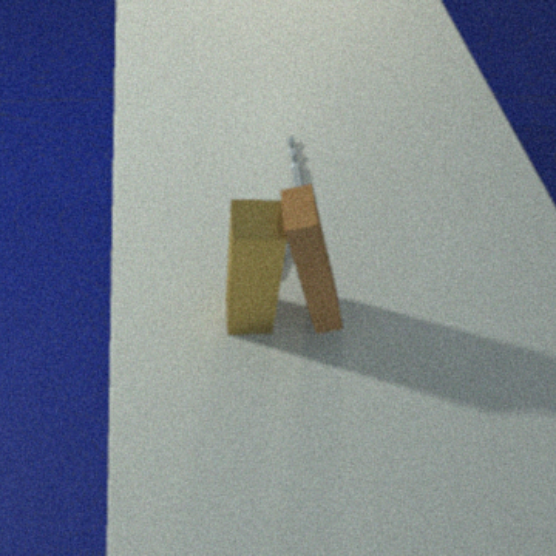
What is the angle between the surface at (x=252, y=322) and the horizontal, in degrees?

90

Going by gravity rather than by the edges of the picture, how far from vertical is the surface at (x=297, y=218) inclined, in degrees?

73

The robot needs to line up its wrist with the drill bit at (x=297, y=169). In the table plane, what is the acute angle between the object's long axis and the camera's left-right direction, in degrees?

84

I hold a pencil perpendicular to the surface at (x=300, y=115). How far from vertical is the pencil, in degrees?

0

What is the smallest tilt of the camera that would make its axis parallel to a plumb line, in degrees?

39

